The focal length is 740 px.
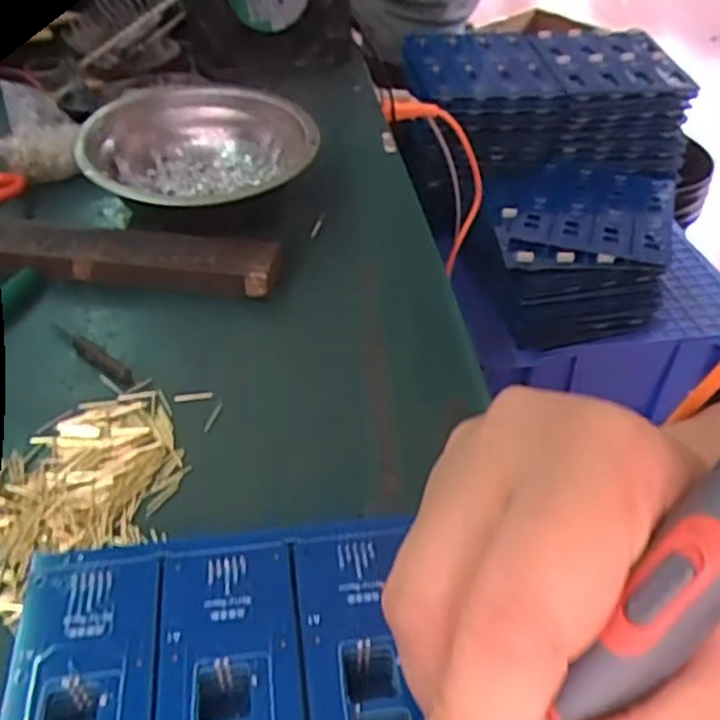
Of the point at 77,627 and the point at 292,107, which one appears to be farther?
the point at 292,107

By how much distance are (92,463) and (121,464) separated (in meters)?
0.012

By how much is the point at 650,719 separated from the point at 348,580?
0.116 metres

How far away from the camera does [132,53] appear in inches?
22.14

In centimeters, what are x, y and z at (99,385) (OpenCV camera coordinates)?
(-11.1, 1.1, 31.3)

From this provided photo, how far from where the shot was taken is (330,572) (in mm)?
228

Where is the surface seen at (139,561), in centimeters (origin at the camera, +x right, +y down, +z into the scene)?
(-6.9, 6.3, 23.0)

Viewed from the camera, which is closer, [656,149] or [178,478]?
[178,478]

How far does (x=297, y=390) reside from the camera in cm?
31.6

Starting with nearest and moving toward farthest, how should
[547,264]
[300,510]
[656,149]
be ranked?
[300,510]
[547,264]
[656,149]

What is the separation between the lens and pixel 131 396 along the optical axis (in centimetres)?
30.7

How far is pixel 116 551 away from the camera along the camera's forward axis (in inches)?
9.10

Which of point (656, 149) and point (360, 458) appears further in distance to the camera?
point (656, 149)

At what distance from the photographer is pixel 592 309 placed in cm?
79.9

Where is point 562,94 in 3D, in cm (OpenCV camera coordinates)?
(25.0, -32.8, 90.9)

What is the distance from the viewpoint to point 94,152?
396mm

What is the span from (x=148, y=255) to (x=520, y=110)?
2.199 ft

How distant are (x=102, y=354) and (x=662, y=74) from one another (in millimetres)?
855

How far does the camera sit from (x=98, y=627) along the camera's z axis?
0.213 metres

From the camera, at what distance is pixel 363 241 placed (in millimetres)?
412

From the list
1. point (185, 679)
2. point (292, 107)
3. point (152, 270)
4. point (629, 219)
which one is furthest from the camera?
point (629, 219)

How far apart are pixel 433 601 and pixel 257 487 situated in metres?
0.143

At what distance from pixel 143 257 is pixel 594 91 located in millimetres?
730
